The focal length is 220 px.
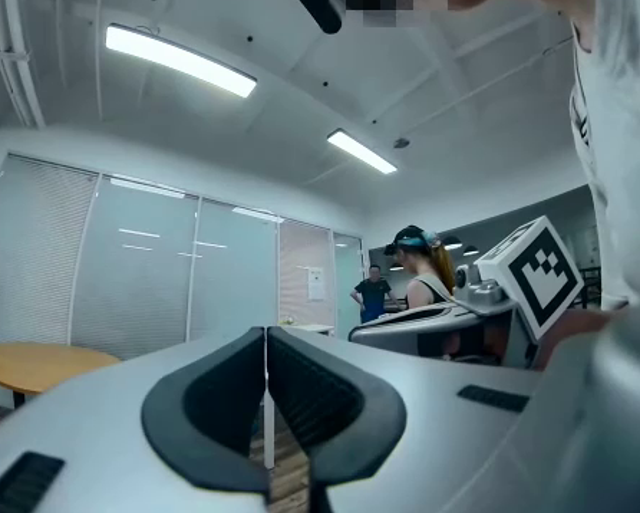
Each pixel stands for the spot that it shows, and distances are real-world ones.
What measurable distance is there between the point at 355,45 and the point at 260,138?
1810 mm

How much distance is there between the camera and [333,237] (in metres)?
3.732

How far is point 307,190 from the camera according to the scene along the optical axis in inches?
135.31

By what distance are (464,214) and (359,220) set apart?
1.891 metres

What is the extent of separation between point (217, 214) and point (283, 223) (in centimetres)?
97.1

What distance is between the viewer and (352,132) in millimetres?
2999

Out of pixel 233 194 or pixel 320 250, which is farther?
pixel 320 250

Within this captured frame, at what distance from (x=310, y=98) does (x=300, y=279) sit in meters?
2.393

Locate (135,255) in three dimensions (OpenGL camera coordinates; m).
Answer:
(-1.717, -0.034, -1.586)

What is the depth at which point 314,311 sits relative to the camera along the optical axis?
124.34 inches

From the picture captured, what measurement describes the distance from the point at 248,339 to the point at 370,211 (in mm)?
4555

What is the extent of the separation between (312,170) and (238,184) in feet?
4.873

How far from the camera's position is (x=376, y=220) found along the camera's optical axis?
14.253 ft

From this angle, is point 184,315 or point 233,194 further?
point 233,194

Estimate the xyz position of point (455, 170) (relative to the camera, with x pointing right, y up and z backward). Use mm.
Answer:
(2343, 1359, -3365)

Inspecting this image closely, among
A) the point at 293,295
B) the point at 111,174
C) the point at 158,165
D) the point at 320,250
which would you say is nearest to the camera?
the point at 111,174

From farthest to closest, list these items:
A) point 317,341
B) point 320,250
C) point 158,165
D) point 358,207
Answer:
point 358,207 → point 320,250 → point 158,165 → point 317,341

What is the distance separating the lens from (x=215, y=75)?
1.172 meters

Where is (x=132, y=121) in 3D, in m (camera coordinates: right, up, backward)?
(-2.049, 1.513, -1.561)

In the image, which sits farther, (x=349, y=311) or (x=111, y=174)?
(x=349, y=311)

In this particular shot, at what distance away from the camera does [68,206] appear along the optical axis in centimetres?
111.3

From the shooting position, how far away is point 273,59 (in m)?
1.832

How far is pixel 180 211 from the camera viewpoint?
195.0 cm
